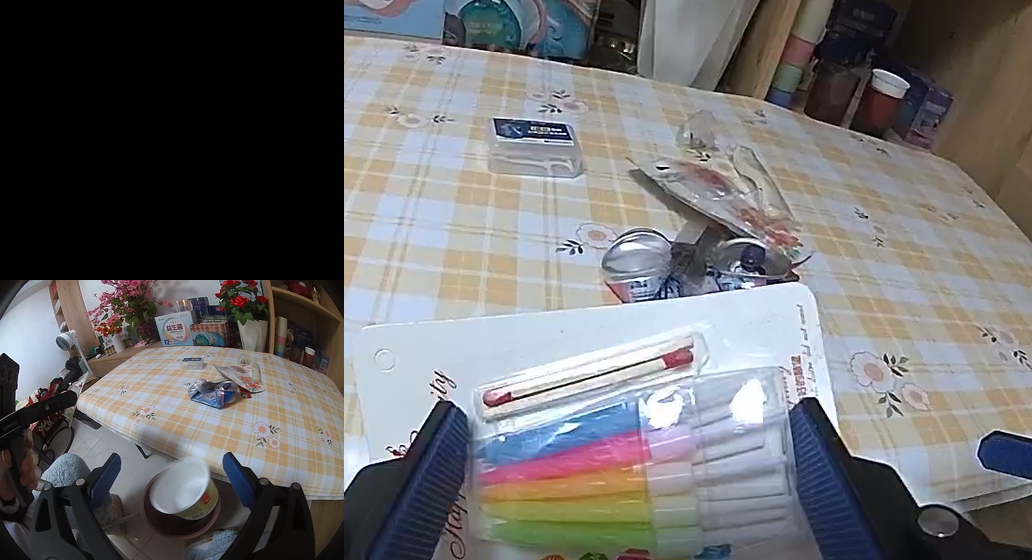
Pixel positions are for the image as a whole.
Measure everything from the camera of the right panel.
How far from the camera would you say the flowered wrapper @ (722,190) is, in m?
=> 0.530
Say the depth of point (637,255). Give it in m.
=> 0.392
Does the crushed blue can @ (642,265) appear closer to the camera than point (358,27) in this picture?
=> Yes
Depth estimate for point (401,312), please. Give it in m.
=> 0.308
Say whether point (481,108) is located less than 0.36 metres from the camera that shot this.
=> No
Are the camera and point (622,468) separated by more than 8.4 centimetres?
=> Yes
